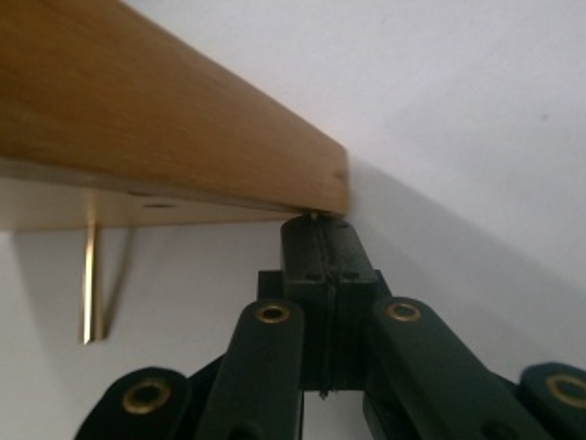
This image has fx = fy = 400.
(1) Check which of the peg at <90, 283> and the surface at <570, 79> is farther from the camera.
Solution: I'd go with the peg at <90, 283>.
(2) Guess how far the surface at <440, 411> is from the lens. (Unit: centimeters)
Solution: The depth is 4.9 cm.
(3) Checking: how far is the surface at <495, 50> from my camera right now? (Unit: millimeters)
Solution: Somewhere near 134 mm.
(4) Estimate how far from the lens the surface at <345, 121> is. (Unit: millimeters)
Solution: Looks like 144 mm.
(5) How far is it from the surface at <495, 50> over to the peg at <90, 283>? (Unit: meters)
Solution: Close to 0.170 m.
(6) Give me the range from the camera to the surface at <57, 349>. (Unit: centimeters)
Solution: 14.5 cm.
